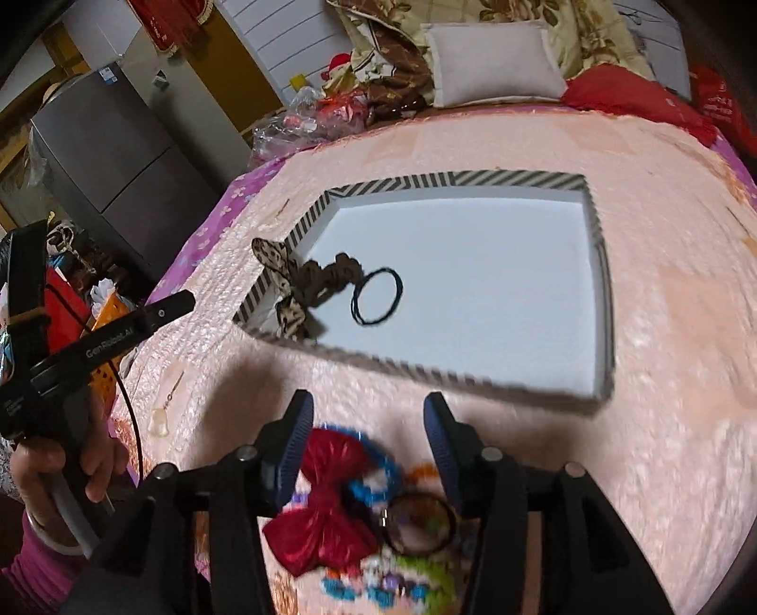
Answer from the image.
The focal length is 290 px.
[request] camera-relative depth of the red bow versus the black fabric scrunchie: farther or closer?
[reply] closer
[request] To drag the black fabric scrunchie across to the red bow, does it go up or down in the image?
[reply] down
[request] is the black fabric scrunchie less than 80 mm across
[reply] yes
